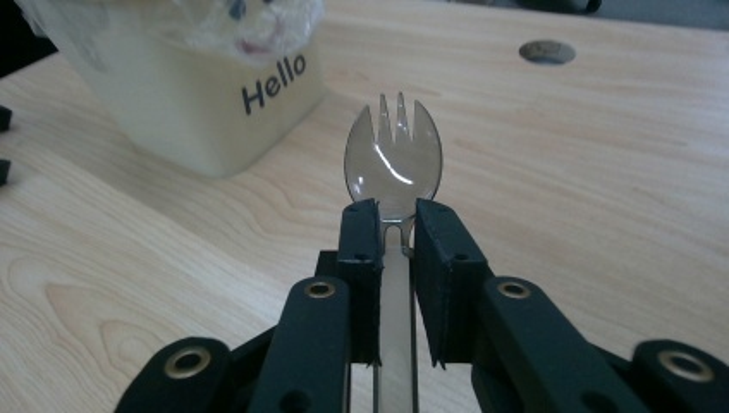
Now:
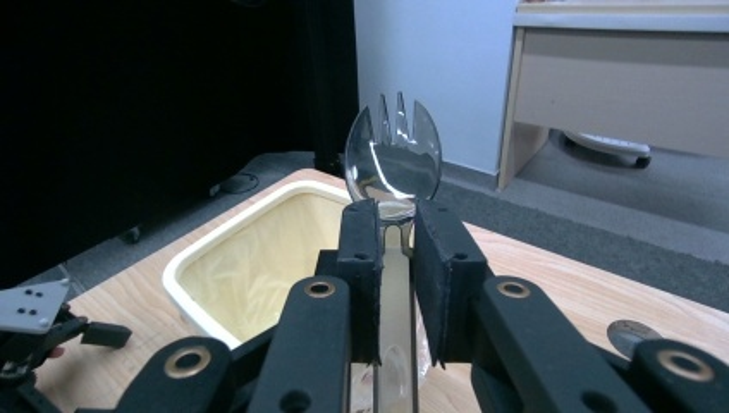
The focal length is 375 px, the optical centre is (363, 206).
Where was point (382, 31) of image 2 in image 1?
out of view
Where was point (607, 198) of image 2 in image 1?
hidden
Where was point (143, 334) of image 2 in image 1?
[33, 121]
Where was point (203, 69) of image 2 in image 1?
out of view
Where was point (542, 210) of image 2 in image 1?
hidden
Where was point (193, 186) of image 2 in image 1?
hidden
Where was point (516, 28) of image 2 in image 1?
out of view
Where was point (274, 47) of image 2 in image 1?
out of view
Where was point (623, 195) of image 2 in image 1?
hidden
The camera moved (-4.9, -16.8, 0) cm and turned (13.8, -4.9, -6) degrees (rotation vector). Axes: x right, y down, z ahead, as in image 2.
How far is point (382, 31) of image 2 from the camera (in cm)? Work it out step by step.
In image 1: out of view, so can't triangulate
Depth by eye ≈ 161.2 cm
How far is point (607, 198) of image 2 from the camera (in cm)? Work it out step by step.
In image 1: hidden, so can't triangulate
Depth by eye ≈ 155.4 cm
